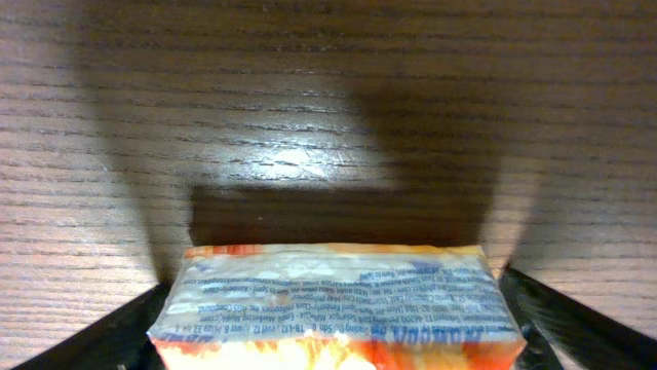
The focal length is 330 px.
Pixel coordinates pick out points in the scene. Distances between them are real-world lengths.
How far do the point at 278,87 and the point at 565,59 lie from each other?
0.054 m

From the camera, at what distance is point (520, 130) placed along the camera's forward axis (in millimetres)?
69

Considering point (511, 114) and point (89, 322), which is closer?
point (511, 114)

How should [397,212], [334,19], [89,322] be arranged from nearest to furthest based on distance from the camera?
[334,19]
[397,212]
[89,322]

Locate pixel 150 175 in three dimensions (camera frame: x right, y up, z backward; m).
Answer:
(-0.039, 0.002, -0.074)

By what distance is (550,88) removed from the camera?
6.4cm

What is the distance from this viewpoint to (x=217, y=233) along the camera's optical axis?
0.274 ft

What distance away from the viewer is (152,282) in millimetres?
93

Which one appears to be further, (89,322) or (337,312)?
(89,322)

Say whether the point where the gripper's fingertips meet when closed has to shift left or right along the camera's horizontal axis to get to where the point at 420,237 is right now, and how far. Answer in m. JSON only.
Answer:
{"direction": "right", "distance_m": 0.025}

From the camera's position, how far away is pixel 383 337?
6.3 cm

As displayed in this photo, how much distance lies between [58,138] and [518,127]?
96 mm

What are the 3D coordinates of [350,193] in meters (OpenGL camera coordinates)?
(0.006, -0.002, -0.077)

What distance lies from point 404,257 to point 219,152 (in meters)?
0.049

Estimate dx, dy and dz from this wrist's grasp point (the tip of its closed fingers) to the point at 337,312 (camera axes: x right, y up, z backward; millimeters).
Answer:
(3, 9, 28)

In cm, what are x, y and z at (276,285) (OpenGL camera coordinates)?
(-1.1, -2.2, -7.2)

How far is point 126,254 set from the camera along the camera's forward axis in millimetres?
87

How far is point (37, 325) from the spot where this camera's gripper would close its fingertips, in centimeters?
9.0

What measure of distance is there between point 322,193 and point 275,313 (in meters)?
0.028

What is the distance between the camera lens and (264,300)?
6.9 cm

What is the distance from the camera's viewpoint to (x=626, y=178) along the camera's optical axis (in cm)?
7.6

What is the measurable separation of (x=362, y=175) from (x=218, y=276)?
3.9cm

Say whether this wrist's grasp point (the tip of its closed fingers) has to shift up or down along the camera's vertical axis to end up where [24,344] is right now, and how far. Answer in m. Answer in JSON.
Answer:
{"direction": "down", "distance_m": 0.018}

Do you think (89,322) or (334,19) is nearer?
(334,19)

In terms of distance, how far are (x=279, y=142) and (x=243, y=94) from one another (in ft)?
0.040

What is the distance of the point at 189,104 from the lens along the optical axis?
6.5 cm

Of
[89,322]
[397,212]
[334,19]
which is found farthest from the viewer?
[89,322]
